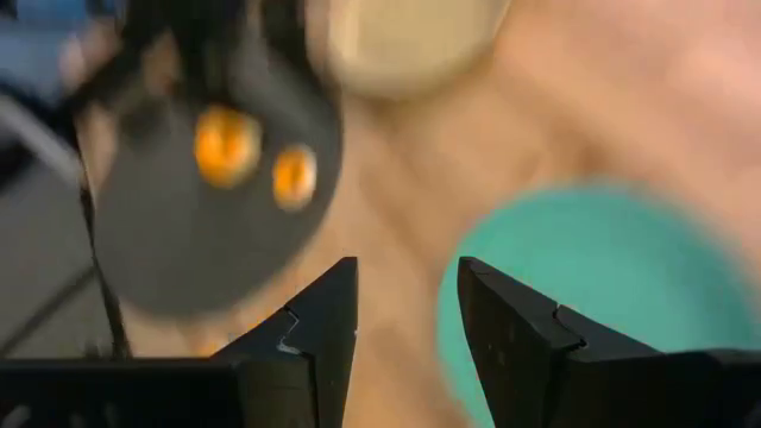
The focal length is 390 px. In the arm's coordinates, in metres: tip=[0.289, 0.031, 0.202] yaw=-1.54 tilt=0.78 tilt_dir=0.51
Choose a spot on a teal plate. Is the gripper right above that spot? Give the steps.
Teal plate: at (598, 245)
Where the gripper would land: (509, 312)
Error right in the image ≈ 0.067 m
Error up in the image ≈ 0.046 m
Image right, in the arm's axes = (cos(yaw), sin(yaw)) = (cos(-1.54), sin(-1.54)) = (0.031, -1.000)
Image up, in the arm's axes = (-sin(yaw), cos(yaw)) = (1.000, 0.031)
Move = error right × image right + error up × image up = 0.067 × (0.031, -1.000) + 0.046 × (1.000, 0.031) = (0.048, -0.066) m
Goal = tip + move = (0.289, 0.031) + (0.048, -0.066) = (0.337, -0.035) m
Distance to move = √(0.048² + (-0.066)²) = 0.082 m
Lined up (within 0.02 m)? 0.082 ≥ 0.02, so no
